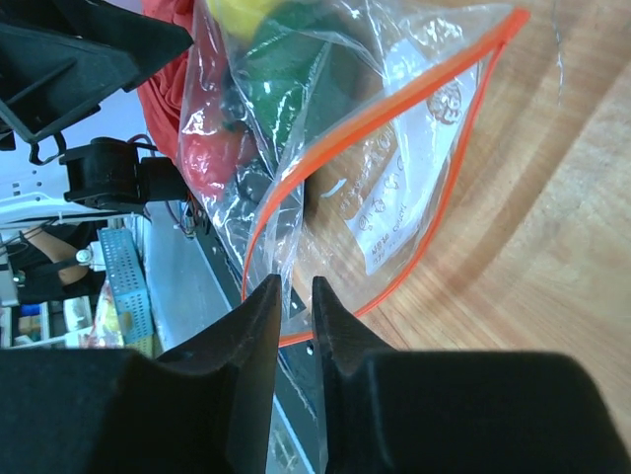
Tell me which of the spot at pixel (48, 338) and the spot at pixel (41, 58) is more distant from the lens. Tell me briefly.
The spot at pixel (48, 338) is more distant.
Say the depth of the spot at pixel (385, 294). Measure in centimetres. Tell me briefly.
I'd say 23.8cm.
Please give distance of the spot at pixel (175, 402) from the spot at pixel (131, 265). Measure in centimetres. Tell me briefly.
Around 111.6cm.
